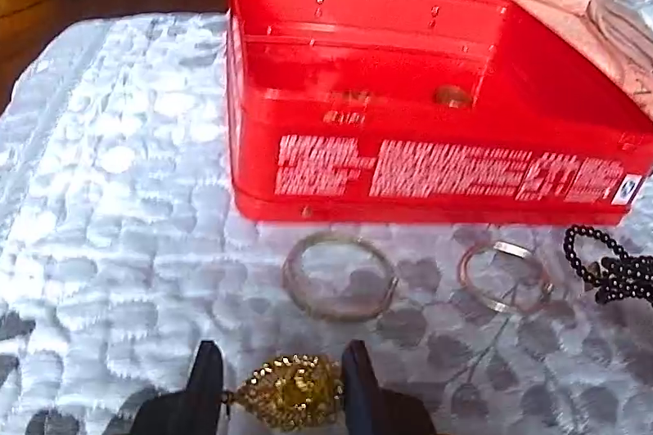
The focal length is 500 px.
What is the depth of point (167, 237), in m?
0.23
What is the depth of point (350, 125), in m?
0.20
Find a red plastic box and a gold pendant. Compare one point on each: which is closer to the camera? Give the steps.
Red plastic box: at (404, 55), depth ~ 41.5 cm
Gold pendant: at (290, 391), depth ~ 11.5 cm
Compare the depths: 11.5 < 41.5
Answer: gold pendant
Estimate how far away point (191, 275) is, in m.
0.21
